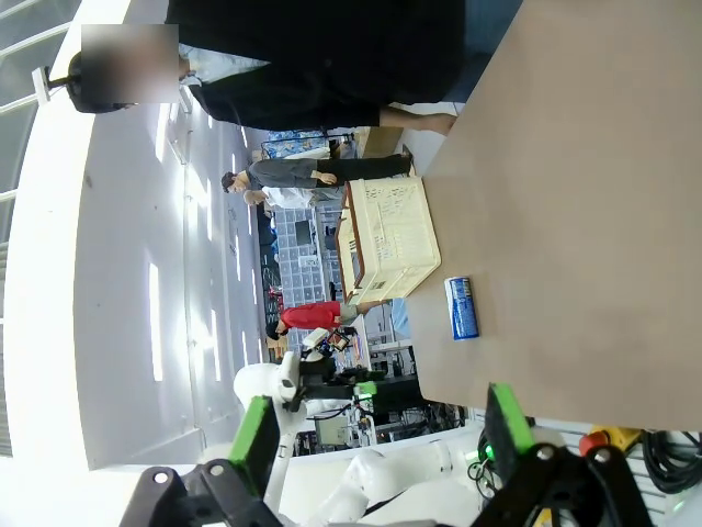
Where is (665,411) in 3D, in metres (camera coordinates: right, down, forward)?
(0.319, 0.142, 0.304)

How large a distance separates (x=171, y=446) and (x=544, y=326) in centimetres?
331.8

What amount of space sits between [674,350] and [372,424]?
280.4cm

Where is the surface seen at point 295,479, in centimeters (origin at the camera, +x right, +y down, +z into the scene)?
(-29.4, 100.7, 175.2)

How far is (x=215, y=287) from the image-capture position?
5.291 m

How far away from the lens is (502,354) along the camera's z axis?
67.6 cm

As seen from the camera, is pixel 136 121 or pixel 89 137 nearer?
pixel 89 137

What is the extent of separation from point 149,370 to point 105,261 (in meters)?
0.995

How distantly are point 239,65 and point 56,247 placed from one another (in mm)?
1895

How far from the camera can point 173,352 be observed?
3444mm

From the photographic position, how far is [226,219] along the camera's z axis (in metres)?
5.676

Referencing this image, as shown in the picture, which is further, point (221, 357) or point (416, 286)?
point (221, 357)

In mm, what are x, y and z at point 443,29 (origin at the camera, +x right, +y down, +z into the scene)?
(185, -513, 717)

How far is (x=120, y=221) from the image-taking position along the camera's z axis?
2607mm

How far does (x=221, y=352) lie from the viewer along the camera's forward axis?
16.517 feet

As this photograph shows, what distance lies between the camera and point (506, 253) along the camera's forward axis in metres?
0.630

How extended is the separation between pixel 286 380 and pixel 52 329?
185.0 cm

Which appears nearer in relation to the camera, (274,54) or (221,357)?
(274,54)

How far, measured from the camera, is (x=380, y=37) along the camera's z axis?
0.731 m

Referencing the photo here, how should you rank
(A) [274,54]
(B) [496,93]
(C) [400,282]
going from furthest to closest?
(C) [400,282] → (A) [274,54] → (B) [496,93]

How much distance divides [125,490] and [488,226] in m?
2.121

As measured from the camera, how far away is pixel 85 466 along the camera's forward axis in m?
1.620

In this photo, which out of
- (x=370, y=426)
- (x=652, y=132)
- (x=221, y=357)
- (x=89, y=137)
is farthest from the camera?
(x=221, y=357)
